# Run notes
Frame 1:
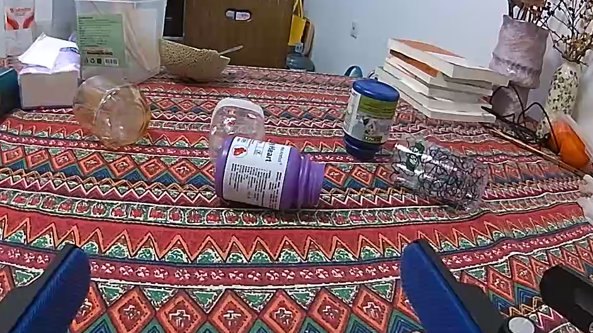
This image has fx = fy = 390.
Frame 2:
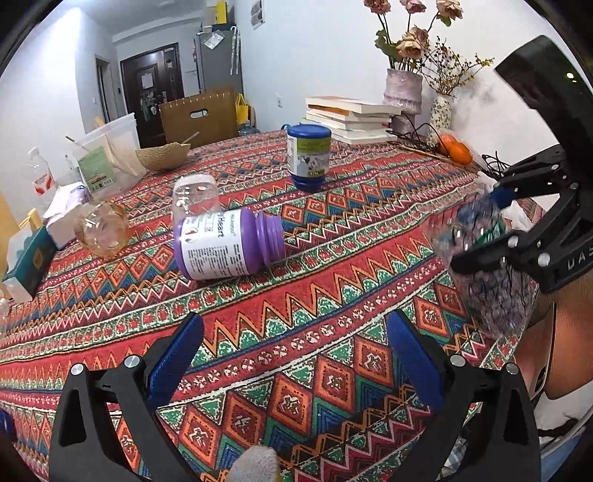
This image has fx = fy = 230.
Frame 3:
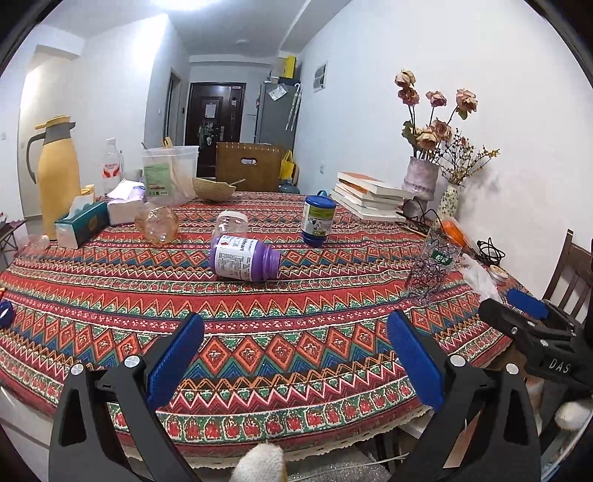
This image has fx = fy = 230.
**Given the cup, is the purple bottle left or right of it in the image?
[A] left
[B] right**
A

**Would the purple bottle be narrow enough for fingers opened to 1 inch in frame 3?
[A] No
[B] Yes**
A

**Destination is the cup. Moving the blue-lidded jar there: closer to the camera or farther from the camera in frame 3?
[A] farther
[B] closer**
B

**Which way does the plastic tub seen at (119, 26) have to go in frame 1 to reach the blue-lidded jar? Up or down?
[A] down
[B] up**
A

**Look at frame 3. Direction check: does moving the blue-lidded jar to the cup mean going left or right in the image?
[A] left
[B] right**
B

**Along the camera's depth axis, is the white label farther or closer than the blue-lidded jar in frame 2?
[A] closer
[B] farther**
A

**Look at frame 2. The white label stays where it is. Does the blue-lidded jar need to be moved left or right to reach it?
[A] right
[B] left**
B

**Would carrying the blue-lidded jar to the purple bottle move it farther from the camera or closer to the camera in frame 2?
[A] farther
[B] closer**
B

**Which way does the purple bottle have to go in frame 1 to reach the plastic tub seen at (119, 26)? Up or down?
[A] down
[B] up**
B

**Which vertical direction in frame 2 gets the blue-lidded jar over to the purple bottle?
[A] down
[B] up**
A

